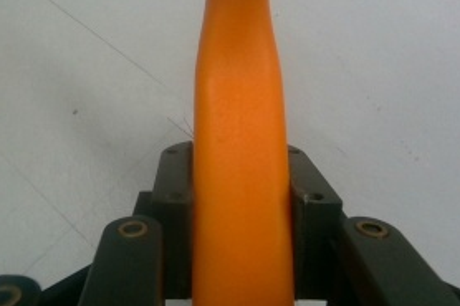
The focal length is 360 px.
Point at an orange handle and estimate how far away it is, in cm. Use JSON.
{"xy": [244, 263], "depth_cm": 7.7}
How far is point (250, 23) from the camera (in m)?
0.095
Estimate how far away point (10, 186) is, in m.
0.192
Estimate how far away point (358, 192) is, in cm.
18.9
